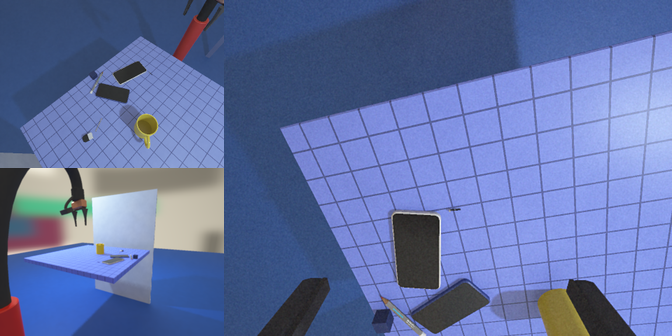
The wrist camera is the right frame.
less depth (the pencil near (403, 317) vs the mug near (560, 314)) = mug
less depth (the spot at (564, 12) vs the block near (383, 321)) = block near (383, 321)
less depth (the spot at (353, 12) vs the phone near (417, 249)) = phone near (417, 249)
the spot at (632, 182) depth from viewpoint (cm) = 31.0
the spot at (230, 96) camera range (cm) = 98.1
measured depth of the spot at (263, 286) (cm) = 142.7
